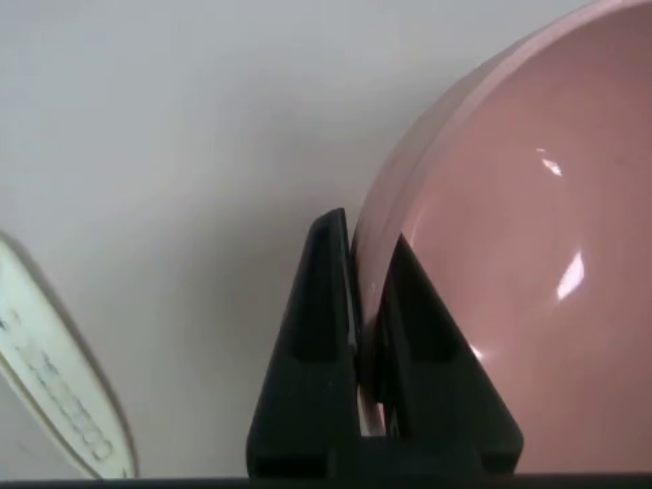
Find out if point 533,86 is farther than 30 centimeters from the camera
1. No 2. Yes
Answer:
1. No
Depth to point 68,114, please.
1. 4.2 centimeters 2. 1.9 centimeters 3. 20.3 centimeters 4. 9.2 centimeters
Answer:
3. 20.3 centimeters
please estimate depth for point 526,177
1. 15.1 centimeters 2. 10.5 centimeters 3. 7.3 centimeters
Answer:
1. 15.1 centimeters
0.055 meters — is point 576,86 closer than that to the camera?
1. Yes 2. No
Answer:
2. No
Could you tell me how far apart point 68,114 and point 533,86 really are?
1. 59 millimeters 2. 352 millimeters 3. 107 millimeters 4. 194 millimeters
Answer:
4. 194 millimeters
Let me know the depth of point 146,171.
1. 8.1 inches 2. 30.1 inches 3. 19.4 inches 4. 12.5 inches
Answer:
1. 8.1 inches
